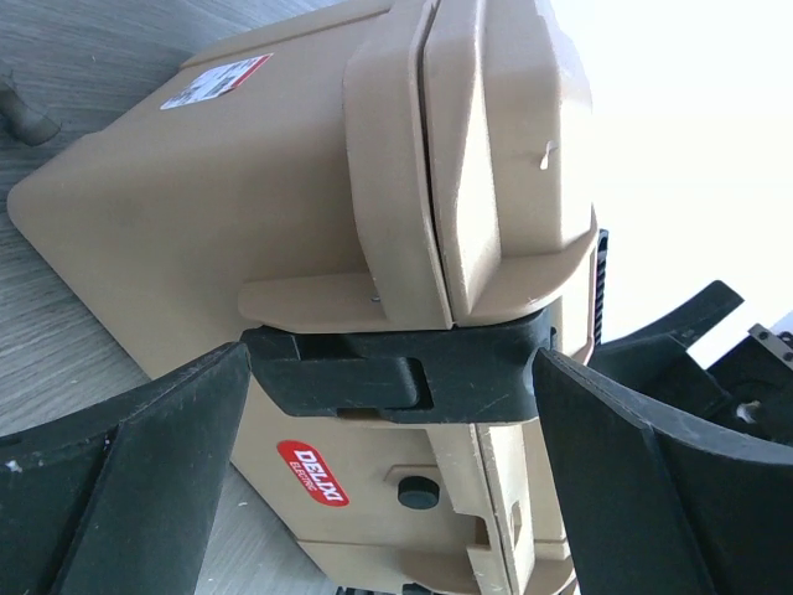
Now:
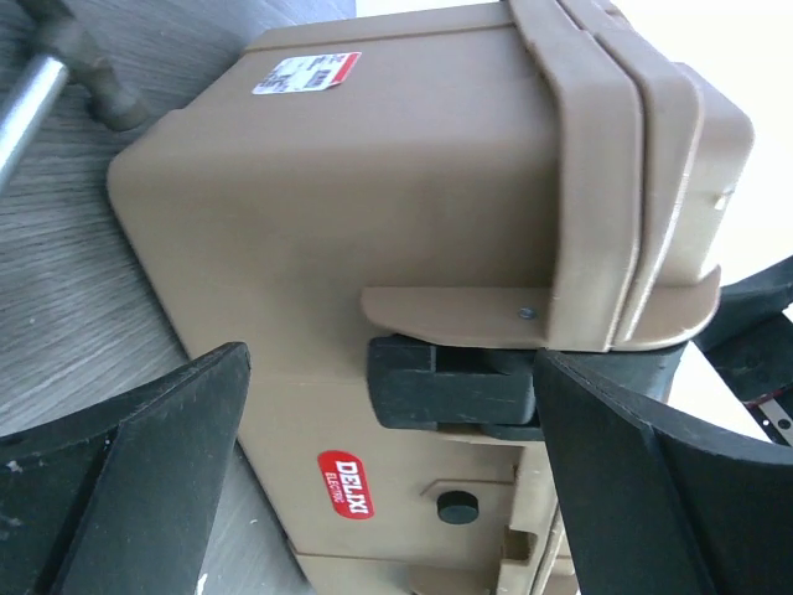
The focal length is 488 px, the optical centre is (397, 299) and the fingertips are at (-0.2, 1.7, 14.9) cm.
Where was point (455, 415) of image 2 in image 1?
[343, 400]
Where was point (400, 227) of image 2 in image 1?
[249, 221]
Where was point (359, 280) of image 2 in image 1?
[239, 277]
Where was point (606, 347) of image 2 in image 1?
[449, 324]
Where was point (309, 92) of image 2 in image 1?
[203, 101]
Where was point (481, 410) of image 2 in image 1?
[364, 395]
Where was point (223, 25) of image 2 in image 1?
[170, 44]
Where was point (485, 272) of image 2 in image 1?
[335, 259]
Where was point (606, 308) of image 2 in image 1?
[426, 283]
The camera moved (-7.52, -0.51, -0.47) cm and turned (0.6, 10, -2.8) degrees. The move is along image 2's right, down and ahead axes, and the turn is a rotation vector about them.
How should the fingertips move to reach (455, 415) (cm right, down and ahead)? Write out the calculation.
Same point in image 1: (343, 400)
Lens distortion: small
Without the rotation = (343, 400) rotated by (-0.6, -10, 2.8) degrees = (249, 404)
Parallax in x = 249 - 455 = -206 px
Pixels from centre = 249 - 397 = -148 px
Depth = (focal length × move right - pixels from centre × move ahead) / parallax = (488 × (-7.52) - (-148) × (-0.47)) / (-206) = (-3669.76 - 69.56) / (-206) = -3739.32 / (-206) = 18.2 cm
Right of the camera = (x - centre x) × depth / focal length = (455 - 397) × 18.2 / 488 = 2.2 cm
Down from the camera = (y - centre y) × depth / focal length = (415 - 299) × 18.2 / 488 = 4.3 cm
Offset = (right, down, depth) - fingertips = (2.2, 4.3, 18.2) - (-0.2, 1.7, 14.9) = (2.4, 2.6, 3.3) cm
Between the fingers? no
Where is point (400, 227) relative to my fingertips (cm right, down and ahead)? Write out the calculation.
Same point in image 1: (249, 221)
Lens distortion: small
Without the rotation = (249, 221) rotated by (-0.6, -10, 2.8) degrees = (154, 211)
Parallax in x = 154 - 400 = -246 px
Pixels from centre = 154 - 397 = -243 px
Depth = (focal length × move right - pixels from centre × move ahead) / parallax = (488 × (-7.52) - (-243) × (-0.47)) / (-246) = (-3669.76 - 114.21) / (-246) = -3783.97 / (-246) = 15.4 cm
Right of the camera = (x - centre x) × depth / focal length = (400 - 397) × 15.4 / 488 = 0.1 cm
Down from the camera = (y - centre y) × depth / focal length = (227 - 299) × 15.4 / 488 = -2.3 cm
Offset = (right, down, depth) - fingertips = (0.1, -2.3, 15.4) - (-0.2, 1.7, 14.9) = (0.3, -4.0, 0.5) cm
Between the fingers? no
